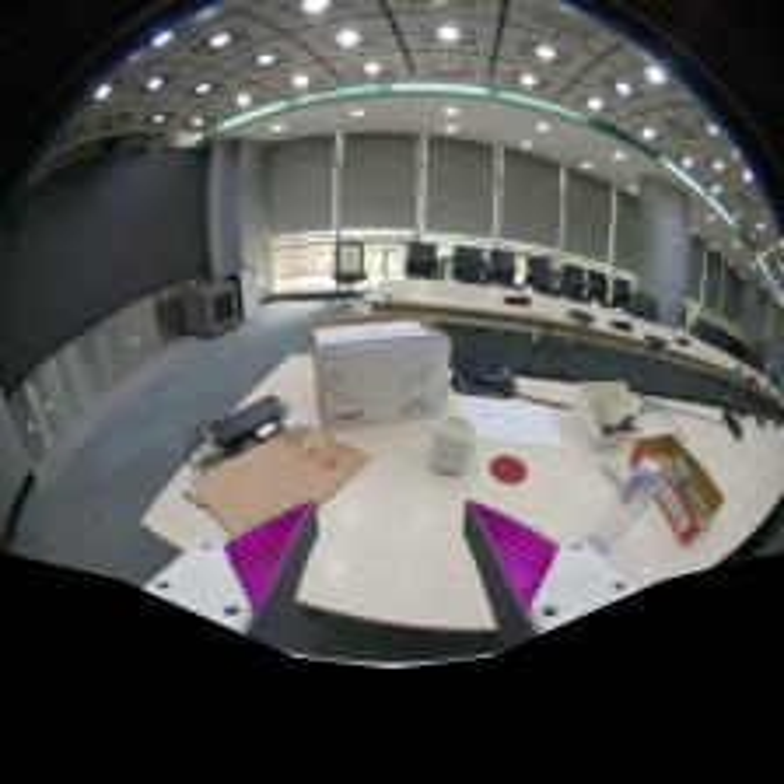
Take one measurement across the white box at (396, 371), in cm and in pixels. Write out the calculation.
Physical size ~ 30.5 cm
Edges: (315, 380), (444, 367)
Size in pixels = sqrt((444 - 315)**2 + (380 - 367)**2) = 130 px
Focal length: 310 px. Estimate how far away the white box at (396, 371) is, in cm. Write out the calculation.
Distance = focal length * physical size / size in pixels = 310 * 30.5 / 130 = 72.7 cm
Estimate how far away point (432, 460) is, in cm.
63.7
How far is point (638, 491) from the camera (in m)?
0.317
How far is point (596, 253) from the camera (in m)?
4.721
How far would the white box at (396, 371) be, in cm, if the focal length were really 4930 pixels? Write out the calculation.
Distance = focal length * physical size / size in pixels = 4930 * 30.5 / 130 = 1156.7 cm
